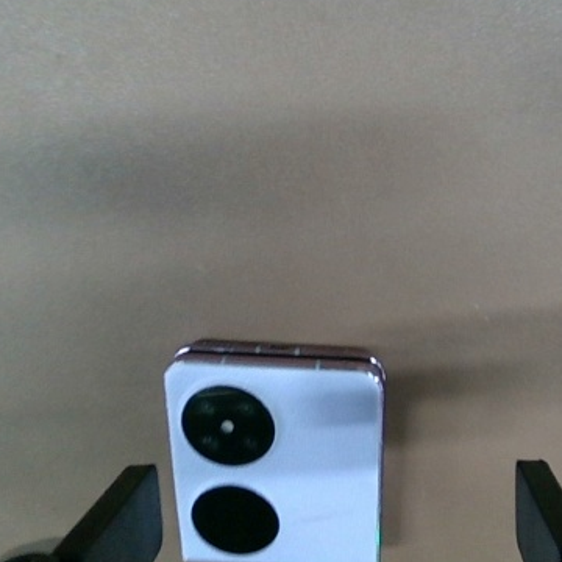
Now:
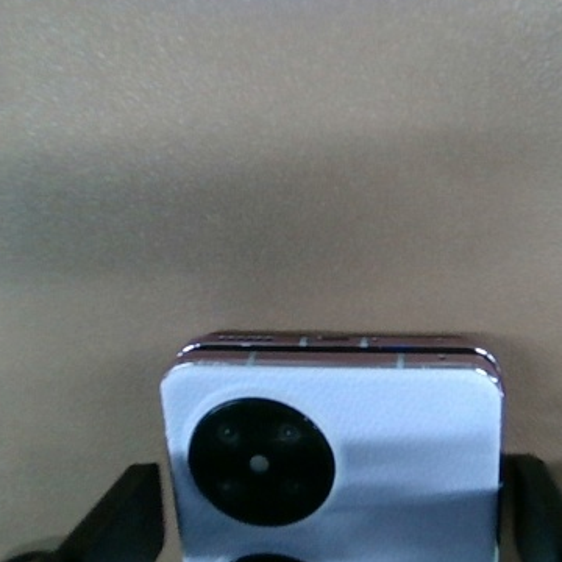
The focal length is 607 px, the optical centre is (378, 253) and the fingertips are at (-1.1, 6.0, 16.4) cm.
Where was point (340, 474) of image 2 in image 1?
[278, 434]
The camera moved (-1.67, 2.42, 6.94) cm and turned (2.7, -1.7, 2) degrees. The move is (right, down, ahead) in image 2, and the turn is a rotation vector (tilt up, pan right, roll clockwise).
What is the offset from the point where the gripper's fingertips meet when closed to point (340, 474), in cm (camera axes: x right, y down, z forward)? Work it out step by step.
Match in image 1: (278, 434)
Lens distortion: small
With the camera's turn undone = (278, 434) rotated by (-2.7, 1.7, -2) degrees = (302, 468)
Parallax in x = 302 - 340 = -38 px
Pixels from centre = 302 - 378 = -76 px
Depth = (focal length * move right - pixels from centre * move ahead) / parallax = (607 * (-1.67) - (-76) * 6.94) / (-38) = (-1013.69 - (-527.44)) / (-38) = -486.25 / (-38) = 12.8 cm
Right of the camera = (x - centre x) * depth / focal length = (340 - 378) * 12.8 / 607 = -0.8 cm
Down from the camera = (y - centre y) * depth / focal length = (474 - 253) * 12.8 / 607 = 4.7 cm
From the fingertips = (right, down, depth) - fingertips = (-0.8, 4.7, 12.8) - (-1.1, 6.0, 16.4) = (0.3, -1.3, -3.6) cm
Would closing now pinch that exact spot? maybe
